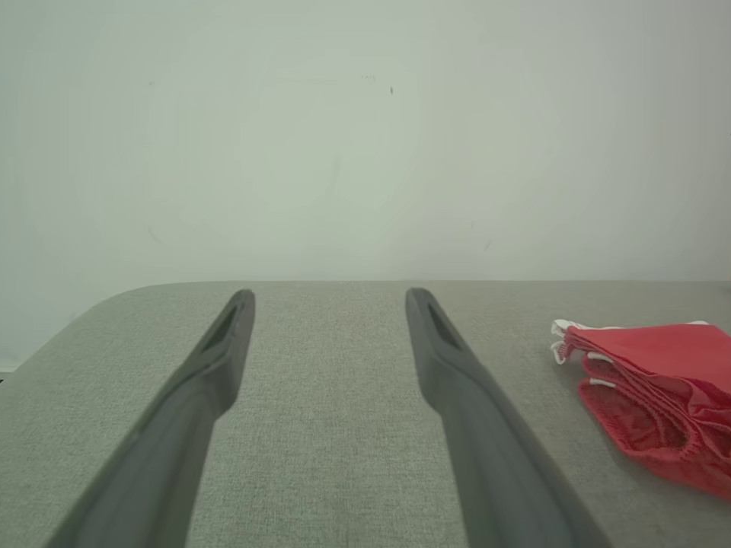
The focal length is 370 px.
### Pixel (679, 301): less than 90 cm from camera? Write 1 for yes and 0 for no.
1

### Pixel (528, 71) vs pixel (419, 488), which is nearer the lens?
Pretty sure it's pixel (419, 488).

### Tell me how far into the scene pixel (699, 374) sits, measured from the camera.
Estimated at 25.5 cm.

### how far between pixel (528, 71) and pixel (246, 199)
My estimate is 46.8 cm.

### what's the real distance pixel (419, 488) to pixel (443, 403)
Estimated: 17.0 cm.

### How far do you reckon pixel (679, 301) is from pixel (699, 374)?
27.8 cm

